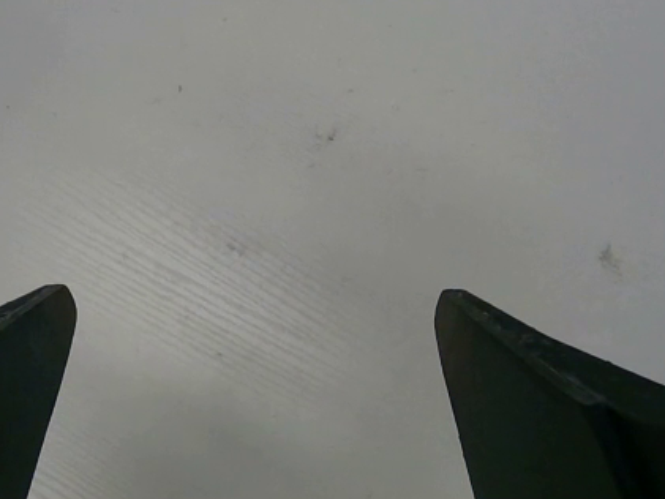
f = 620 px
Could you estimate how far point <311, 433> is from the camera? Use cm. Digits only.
34.1
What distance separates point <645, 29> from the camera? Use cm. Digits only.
44.0
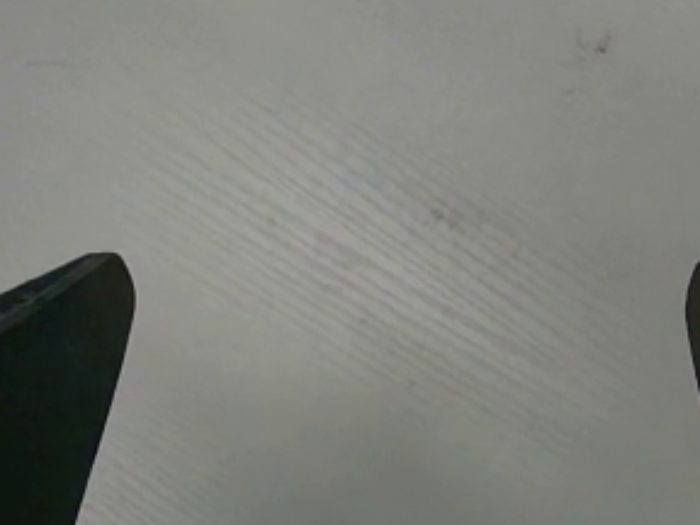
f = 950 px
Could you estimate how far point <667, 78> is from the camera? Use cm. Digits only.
34.7
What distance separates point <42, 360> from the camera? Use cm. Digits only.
12.5
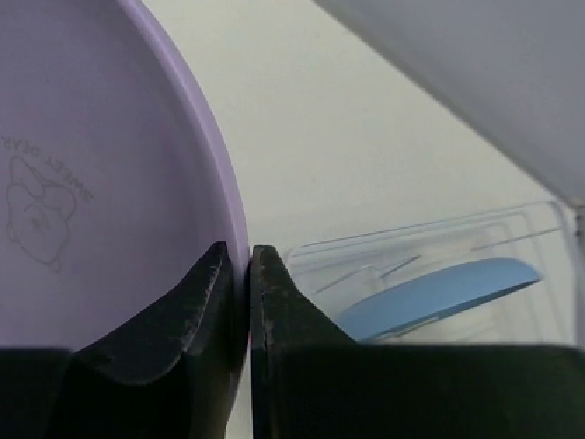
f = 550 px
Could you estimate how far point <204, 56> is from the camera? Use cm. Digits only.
51.9
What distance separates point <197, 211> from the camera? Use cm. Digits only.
15.4
